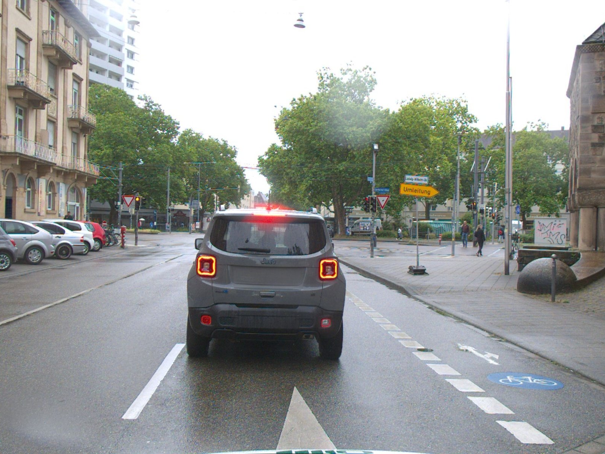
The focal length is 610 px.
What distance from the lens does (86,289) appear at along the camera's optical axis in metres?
14.1

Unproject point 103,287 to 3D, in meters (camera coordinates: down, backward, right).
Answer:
(1.38, -14.53, -4.77)

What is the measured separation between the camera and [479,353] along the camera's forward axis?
777 centimetres

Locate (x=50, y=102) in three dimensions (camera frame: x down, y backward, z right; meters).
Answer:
(-7.25, -36.99, -15.39)

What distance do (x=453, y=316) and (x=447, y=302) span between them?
1.77 metres

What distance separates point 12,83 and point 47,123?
5920 millimetres

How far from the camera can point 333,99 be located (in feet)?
245

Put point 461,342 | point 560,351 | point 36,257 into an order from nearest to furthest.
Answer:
point 560,351 < point 461,342 < point 36,257

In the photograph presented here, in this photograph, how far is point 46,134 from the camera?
38.0 meters

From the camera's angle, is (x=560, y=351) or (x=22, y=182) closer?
(x=560, y=351)

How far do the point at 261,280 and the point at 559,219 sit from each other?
4042 cm

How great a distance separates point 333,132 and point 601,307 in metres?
63.4

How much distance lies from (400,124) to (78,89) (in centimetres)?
4104

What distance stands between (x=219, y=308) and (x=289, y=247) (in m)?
1.74

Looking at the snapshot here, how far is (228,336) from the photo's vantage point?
250 inches

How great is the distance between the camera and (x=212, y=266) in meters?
6.53

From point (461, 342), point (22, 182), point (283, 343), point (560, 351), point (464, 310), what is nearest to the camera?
point (283, 343)

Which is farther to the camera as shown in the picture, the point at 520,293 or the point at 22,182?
the point at 22,182

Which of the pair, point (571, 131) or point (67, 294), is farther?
point (571, 131)

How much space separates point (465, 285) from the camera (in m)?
15.3

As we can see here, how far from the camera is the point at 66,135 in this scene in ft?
140

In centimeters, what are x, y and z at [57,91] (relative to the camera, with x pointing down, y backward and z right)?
(-871, -4084, -1653)

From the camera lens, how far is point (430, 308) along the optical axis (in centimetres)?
1201
